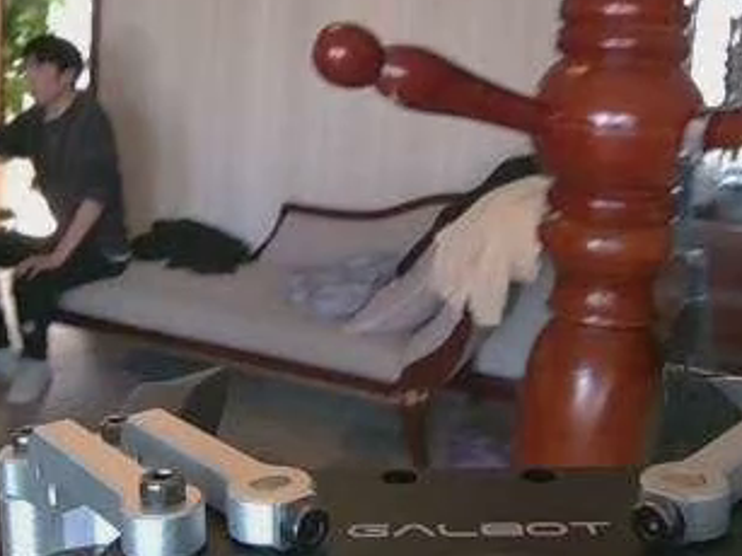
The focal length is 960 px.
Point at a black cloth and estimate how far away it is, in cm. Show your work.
Position in the image: (68, 148)
Opposite edges: (46, 196), (108, 119)
Apparent span = sqrt((108 - 46)^2 + (196 - 119)^2) = 99 px
Real span ≈ 35.7 cm
Depth = focal length * real span / apparent span = 960 * 35.7 / 99 = 346.2 cm
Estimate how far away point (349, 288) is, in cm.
331.9
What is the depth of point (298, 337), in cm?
316.6
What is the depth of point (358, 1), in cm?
377.4
